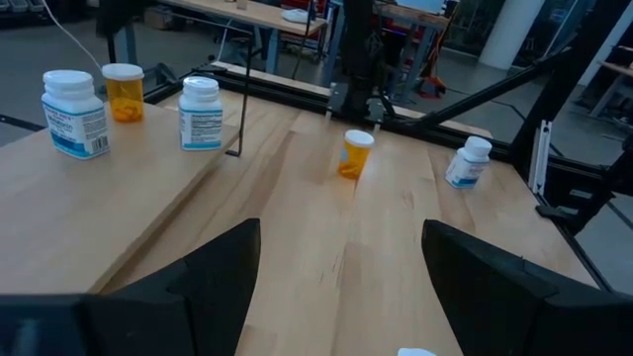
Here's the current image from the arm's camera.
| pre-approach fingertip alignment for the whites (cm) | left 25.0 and up 2.5 |
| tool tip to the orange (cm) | 41.2 |
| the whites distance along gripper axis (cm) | 21.9 |
